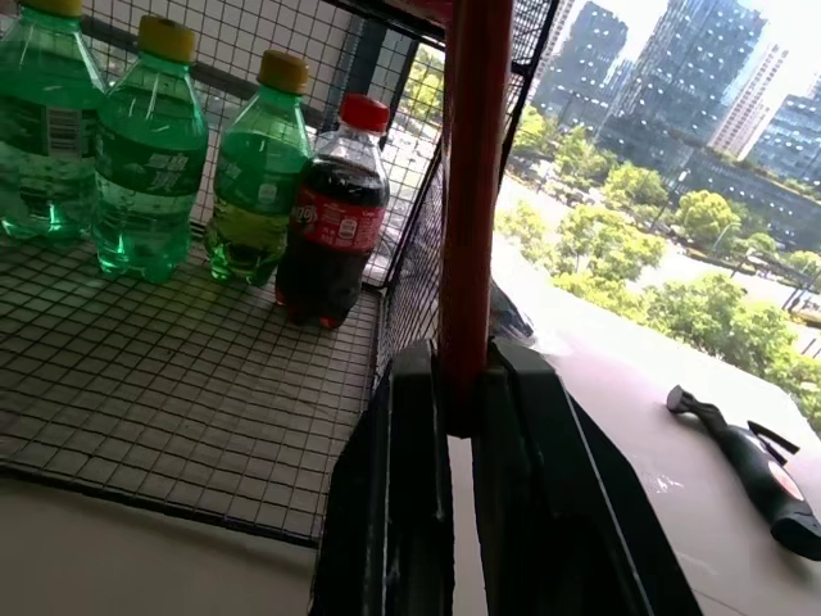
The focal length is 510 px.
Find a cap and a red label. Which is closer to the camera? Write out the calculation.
Cap: pixel (163, 37), depth: about 26.5 cm
Red label: pixel (338, 225), depth: about 32.3 cm
Compare the depths: 26.5 < 32.3
Closer to the camera: cap
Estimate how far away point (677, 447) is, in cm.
42.3
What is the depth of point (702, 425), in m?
0.476
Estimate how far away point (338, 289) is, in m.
0.347
